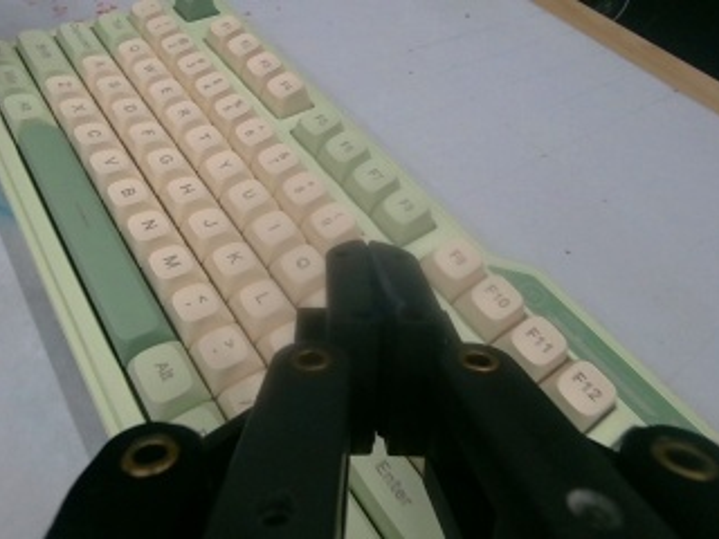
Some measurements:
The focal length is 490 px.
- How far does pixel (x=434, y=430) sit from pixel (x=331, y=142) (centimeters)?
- About 14.8cm.
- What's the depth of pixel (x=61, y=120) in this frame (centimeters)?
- About 19.7cm.
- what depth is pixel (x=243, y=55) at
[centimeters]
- About 23.0cm.
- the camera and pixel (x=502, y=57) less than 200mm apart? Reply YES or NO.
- NO.
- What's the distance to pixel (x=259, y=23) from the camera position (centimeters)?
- About 32.3cm.
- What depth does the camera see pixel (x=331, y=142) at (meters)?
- About 0.200m.
